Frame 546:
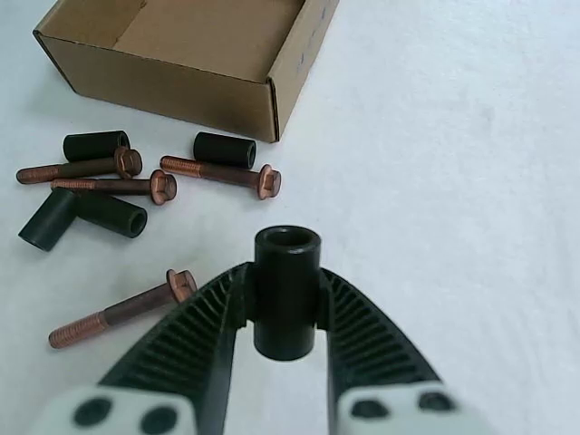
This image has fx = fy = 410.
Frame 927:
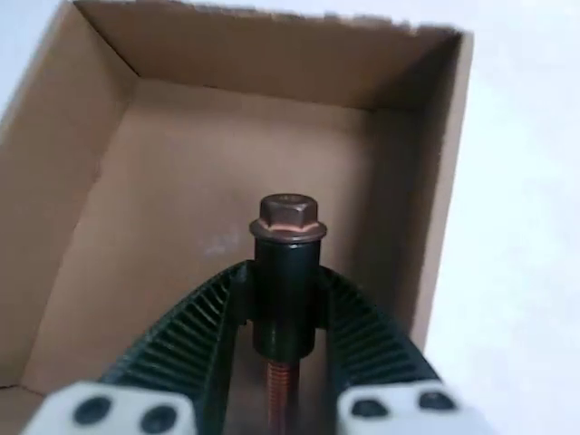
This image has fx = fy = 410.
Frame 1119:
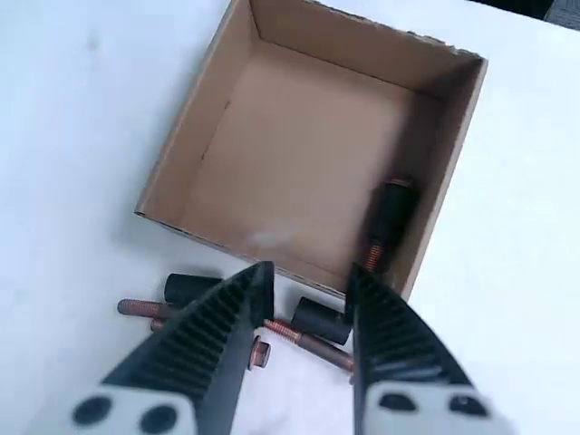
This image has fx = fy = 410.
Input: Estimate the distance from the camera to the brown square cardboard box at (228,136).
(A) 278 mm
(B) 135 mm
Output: A
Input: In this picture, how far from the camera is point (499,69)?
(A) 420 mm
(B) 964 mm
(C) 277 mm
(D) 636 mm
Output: C
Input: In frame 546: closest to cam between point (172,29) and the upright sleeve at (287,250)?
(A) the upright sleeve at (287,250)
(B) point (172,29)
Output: A
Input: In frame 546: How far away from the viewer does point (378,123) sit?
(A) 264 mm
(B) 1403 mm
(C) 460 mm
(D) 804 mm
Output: A
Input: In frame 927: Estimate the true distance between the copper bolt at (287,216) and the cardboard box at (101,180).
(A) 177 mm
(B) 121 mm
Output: B
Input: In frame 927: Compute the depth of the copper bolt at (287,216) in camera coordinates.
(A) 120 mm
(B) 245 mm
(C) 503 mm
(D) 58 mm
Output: A
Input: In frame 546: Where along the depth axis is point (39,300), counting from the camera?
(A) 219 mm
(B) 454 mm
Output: A
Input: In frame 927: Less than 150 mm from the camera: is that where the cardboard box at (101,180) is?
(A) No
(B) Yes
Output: A
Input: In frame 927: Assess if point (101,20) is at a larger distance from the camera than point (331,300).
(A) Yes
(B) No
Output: A
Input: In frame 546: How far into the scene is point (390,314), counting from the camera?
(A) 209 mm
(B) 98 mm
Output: A
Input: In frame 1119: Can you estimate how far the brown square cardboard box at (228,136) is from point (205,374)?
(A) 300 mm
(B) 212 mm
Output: B
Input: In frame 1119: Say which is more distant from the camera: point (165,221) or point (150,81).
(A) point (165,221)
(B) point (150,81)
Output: B
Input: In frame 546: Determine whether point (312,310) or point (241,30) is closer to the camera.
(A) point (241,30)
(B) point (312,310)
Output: B
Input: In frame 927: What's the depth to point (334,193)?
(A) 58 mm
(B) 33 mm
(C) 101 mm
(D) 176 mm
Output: D
